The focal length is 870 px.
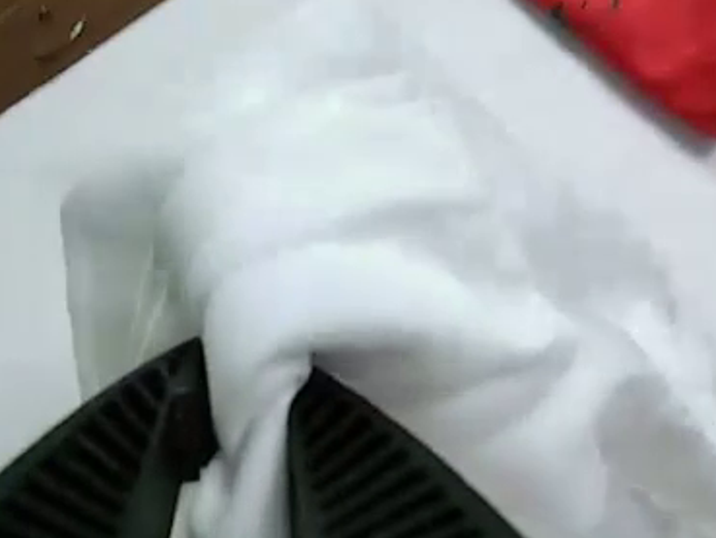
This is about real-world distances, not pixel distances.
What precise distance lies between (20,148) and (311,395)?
400 mm

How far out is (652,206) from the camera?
0.387 m

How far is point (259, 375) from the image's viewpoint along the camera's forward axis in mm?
121

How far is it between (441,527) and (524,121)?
0.343m

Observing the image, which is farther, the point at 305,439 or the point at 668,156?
the point at 668,156

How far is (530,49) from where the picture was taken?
43.4cm

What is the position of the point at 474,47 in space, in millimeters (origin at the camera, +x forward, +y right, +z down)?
(440, 58, -110)

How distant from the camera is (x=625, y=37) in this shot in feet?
1.334

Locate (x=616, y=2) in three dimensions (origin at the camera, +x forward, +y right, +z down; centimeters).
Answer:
(41.4, 11.8, -12.3)

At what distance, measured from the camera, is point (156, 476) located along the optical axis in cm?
10.7

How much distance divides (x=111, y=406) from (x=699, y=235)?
12.51 inches

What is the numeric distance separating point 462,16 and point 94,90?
0.204 metres

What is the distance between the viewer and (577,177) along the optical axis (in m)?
0.399

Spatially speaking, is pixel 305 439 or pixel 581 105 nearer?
pixel 305 439

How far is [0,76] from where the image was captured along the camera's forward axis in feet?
4.222

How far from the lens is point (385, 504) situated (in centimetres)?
9.9

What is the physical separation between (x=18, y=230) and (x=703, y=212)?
1.073 feet

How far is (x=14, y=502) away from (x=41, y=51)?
1.331 metres

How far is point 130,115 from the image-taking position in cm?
46.3

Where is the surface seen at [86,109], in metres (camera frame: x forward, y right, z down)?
(0.470, -0.150, -0.088)
